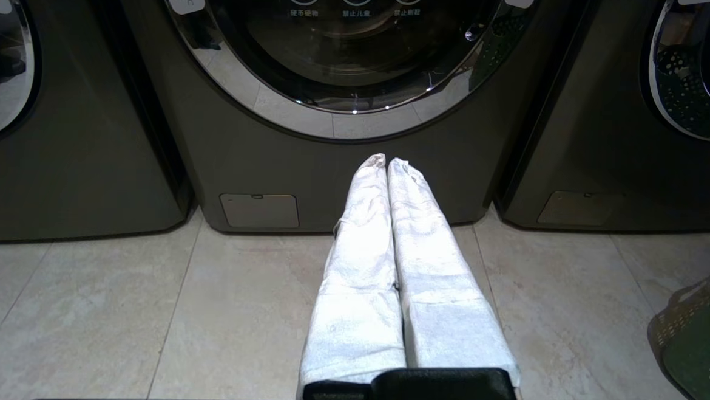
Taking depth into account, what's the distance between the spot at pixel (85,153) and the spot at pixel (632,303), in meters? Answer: 1.139
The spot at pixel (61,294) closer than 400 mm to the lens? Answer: no
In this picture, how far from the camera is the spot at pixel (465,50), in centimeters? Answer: 62.5
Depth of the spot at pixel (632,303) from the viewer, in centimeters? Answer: 84.7
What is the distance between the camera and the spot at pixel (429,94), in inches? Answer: 26.3
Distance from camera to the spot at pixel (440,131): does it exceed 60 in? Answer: no
